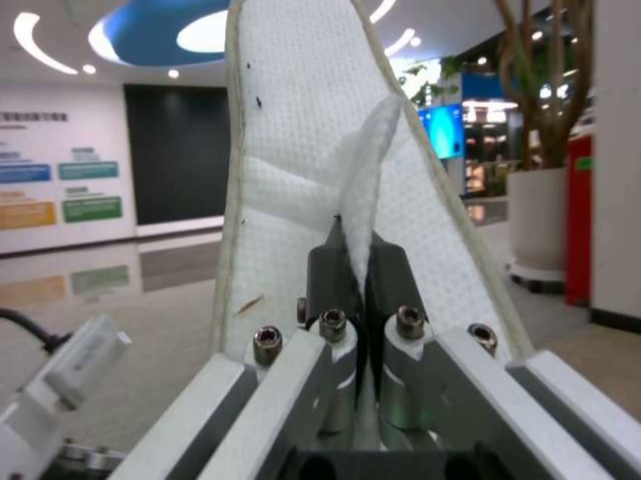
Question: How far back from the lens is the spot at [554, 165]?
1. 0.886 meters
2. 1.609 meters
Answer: 2

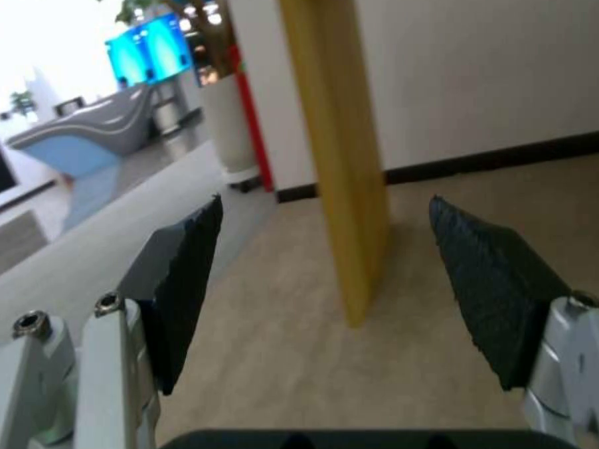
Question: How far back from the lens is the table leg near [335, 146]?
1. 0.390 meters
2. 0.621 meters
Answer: 2

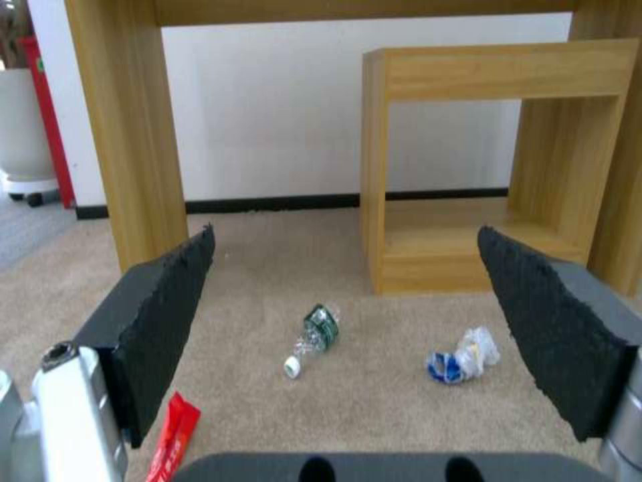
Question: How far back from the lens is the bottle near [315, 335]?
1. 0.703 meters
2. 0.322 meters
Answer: 1

